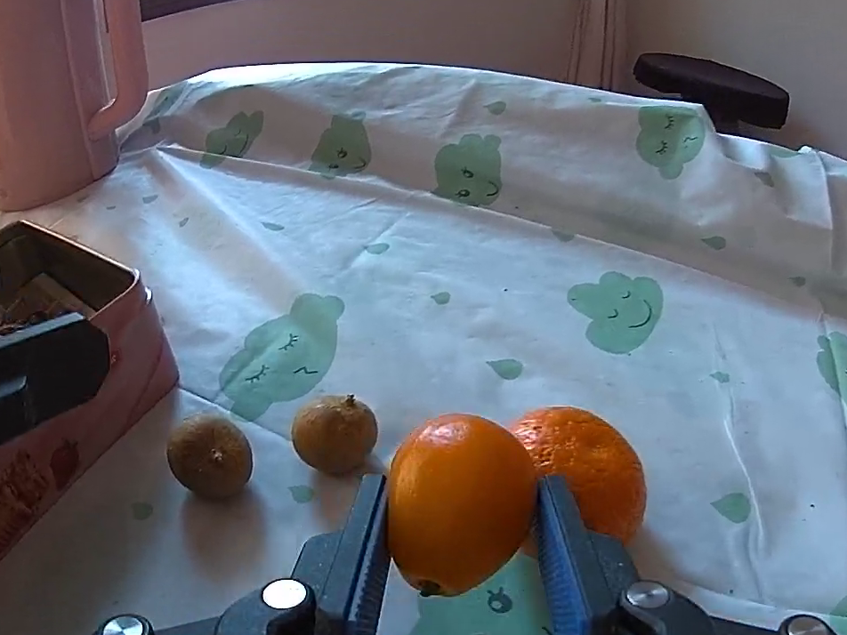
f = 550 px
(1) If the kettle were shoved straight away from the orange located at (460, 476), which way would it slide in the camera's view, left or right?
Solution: Left
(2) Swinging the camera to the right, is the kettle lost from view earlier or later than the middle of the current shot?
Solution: Earlier
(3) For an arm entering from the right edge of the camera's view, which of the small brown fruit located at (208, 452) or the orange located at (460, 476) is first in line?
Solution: The orange
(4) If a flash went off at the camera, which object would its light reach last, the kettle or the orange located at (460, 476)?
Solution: The kettle
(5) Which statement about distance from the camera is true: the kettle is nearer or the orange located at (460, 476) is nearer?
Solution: The orange is nearer
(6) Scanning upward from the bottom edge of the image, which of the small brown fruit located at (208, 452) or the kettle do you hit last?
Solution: The kettle
